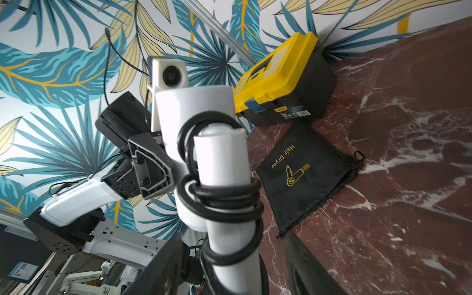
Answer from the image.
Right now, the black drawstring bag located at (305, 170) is 37.4 centimeters from the gripper tips.
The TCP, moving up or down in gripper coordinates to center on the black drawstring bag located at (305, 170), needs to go 15.3 centimeters down.
